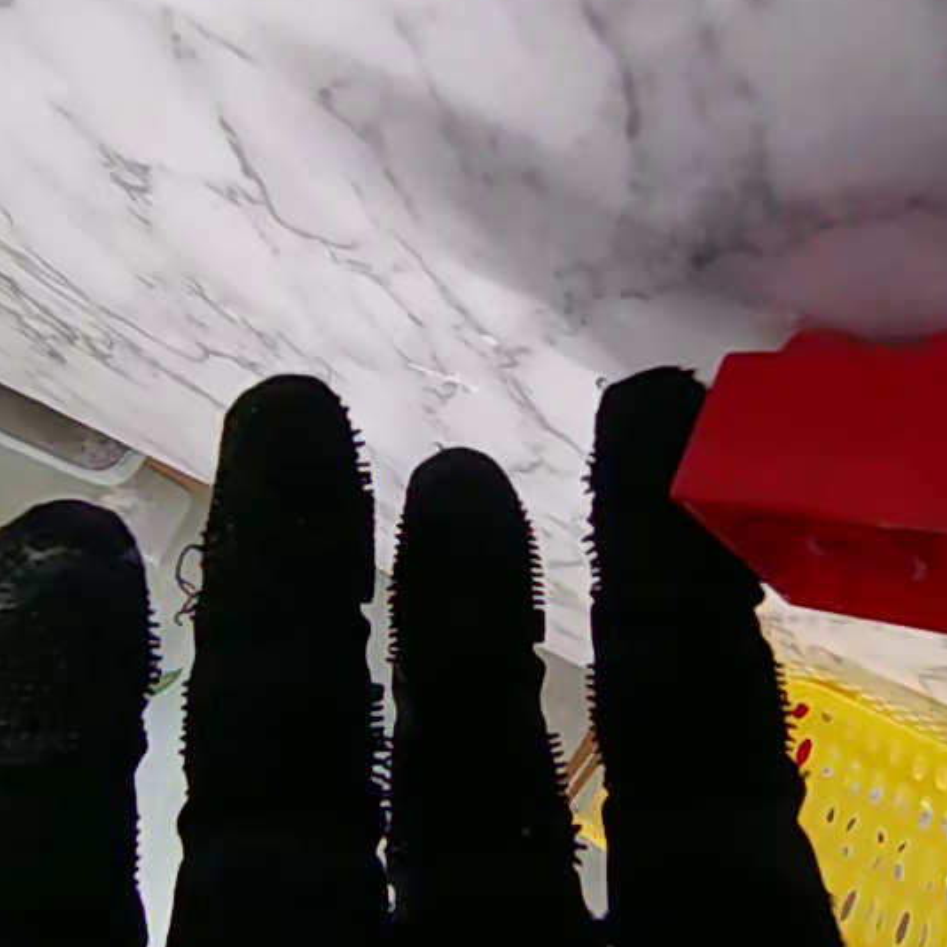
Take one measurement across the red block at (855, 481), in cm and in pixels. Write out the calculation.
Real size ≈ 2.9 cm
Edges: (846, 614), (865, 343)
Size in pixels = √((865 − 846)² + (614 − 343)²) = 272 px
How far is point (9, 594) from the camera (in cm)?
9.2
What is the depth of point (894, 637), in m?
0.21
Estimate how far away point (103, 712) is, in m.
0.09
